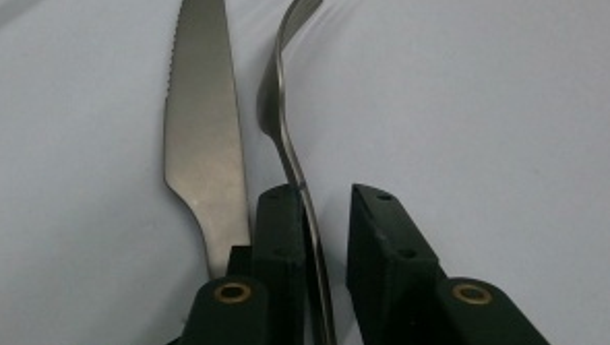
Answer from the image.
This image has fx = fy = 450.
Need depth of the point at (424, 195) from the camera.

0.124 meters

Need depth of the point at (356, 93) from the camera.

0.139 meters

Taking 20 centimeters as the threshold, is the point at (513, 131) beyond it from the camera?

no

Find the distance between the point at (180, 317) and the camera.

0.102 meters

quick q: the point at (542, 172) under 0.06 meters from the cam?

no

